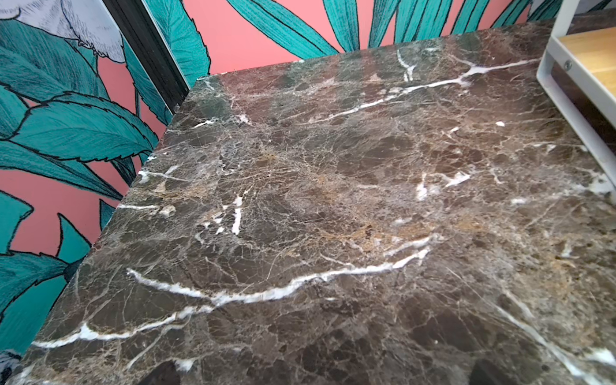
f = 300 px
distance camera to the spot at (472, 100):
27.6cm
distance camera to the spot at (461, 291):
16.8cm
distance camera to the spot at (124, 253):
25.2cm
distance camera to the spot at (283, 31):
39.8cm
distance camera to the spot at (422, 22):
37.0cm
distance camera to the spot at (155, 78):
43.5cm
